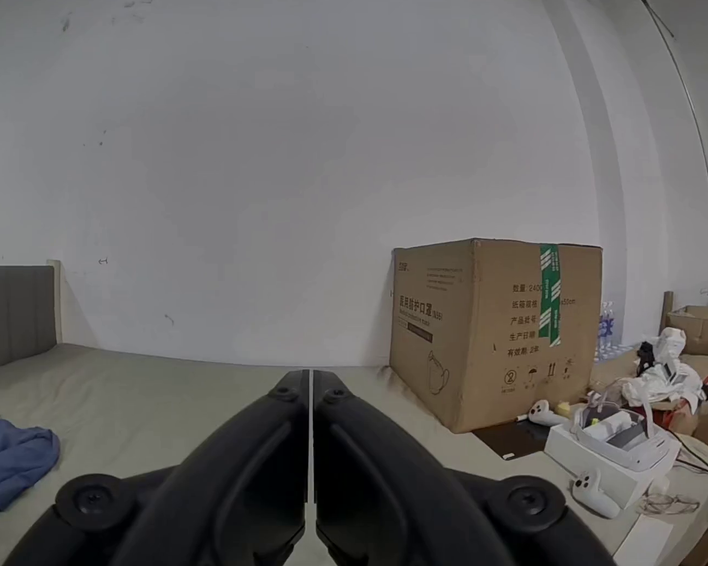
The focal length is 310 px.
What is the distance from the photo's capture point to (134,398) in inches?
27.66

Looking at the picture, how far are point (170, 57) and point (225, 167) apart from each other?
2.255ft

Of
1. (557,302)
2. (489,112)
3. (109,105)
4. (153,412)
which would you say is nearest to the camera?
(153,412)

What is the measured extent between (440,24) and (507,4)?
2.599ft

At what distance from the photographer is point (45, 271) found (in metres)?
0.873

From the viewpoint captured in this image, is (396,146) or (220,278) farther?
(396,146)

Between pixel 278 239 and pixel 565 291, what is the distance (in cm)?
103.0

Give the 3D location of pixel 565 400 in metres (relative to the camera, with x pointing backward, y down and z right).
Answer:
(-0.805, 0.381, 0.673)

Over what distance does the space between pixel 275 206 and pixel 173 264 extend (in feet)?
1.595

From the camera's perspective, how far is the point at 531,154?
1.462 metres

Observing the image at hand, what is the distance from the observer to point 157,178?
1070mm

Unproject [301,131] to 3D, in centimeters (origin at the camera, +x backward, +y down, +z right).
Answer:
(-119.2, -63.7, -21.3)

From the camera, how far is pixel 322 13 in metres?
1.167

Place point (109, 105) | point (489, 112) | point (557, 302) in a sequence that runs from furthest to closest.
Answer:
1. point (489, 112)
2. point (109, 105)
3. point (557, 302)

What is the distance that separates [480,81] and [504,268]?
1267mm

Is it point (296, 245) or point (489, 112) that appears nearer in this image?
point (296, 245)

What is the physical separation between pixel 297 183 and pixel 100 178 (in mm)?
911

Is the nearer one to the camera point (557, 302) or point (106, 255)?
point (557, 302)

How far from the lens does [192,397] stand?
31.45 inches

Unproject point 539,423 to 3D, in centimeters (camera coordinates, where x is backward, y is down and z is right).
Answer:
(-71.6, 39.2, 51.5)

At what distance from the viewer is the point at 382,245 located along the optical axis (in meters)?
1.299

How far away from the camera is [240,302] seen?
1.185 meters

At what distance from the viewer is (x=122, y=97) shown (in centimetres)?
98.8
